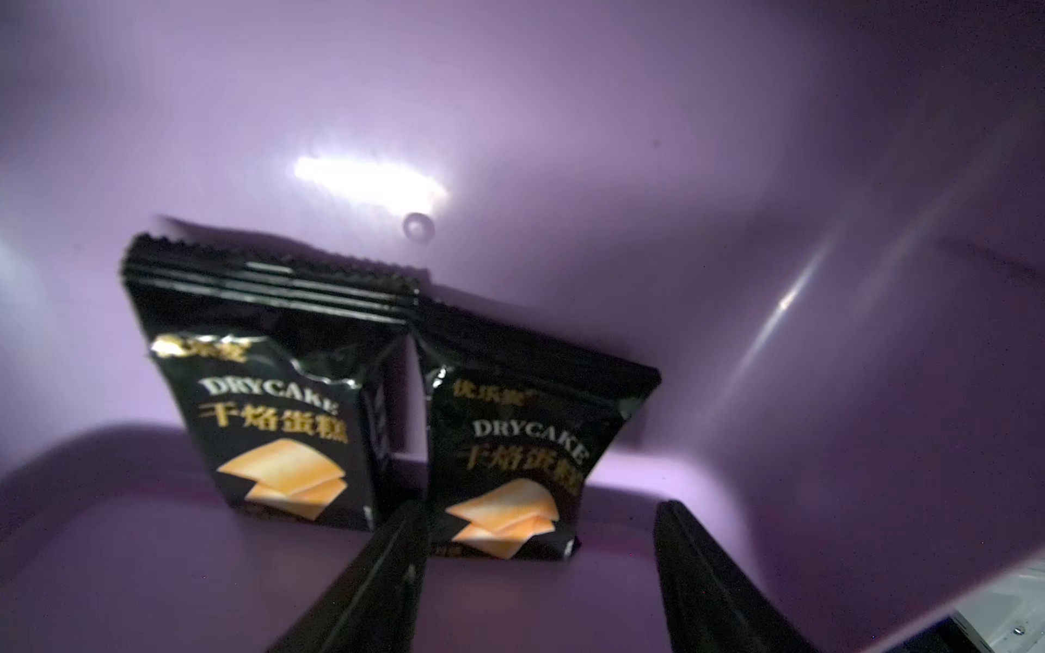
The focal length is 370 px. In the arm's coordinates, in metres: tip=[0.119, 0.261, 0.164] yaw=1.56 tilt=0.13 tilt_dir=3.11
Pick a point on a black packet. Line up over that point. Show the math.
Black packet: at (531, 402)
Going straight down, the gripper lands at: (541, 508)
Error right in the picture ≈ -0.003 m
Error up in the picture ≈ 0.035 m
Picture right, in the arm's axes = (cos(yaw), sin(yaw)) = (cos(1.56), sin(1.56)) = (0.011, 1.000)
Picture up, in the arm's axes = (-sin(yaw), cos(yaw)) = (-1.000, 0.011)
Move = error right × picture right + error up × picture up = -0.003 × (0.011, 1.000) + 0.035 × (-1.000, 0.011) = (-0.035, -0.003) m
Goal = tip + move = (0.119, 0.261) + (-0.035, -0.003) = (0.084, 0.258) m
Length of the move = √((-0.035)² + (-0.003)²) = 0.035 m
Lined up already (within 0.02 m)? 0.035 ≥ 0.02, so no
